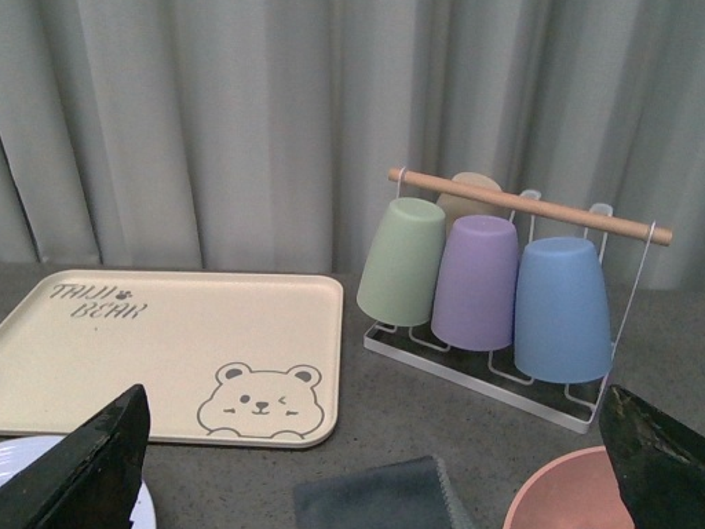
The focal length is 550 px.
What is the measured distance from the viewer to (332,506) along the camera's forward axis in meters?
0.41

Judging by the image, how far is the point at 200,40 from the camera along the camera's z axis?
594 millimetres

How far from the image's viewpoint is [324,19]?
23.36 inches

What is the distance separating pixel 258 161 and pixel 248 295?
16.2 centimetres

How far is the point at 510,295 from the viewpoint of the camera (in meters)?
0.48

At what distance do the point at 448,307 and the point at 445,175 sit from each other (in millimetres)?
259

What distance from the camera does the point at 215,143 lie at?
65.0cm

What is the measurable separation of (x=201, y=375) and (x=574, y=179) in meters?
0.48

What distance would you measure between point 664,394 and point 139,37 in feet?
2.11

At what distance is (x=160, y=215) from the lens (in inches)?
26.94

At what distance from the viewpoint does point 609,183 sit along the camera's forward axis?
678 mm

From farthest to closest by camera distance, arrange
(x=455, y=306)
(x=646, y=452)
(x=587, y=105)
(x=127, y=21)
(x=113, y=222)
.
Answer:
(x=113, y=222), (x=587, y=105), (x=127, y=21), (x=455, y=306), (x=646, y=452)

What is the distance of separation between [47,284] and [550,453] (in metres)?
0.60

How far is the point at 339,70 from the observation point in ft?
2.08

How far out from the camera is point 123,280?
687 millimetres

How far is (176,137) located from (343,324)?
0.30m

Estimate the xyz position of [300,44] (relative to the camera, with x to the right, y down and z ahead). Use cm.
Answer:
(-5.6, -23.7, 59.2)

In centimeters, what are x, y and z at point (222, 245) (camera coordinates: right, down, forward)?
(-17.3, -2.4, 72.1)

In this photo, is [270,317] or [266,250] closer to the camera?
[270,317]

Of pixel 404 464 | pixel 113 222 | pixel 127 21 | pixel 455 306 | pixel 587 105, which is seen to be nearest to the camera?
pixel 404 464

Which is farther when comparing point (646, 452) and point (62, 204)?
point (62, 204)

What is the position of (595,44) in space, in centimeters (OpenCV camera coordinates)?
(25.5, -23.1, 59.5)
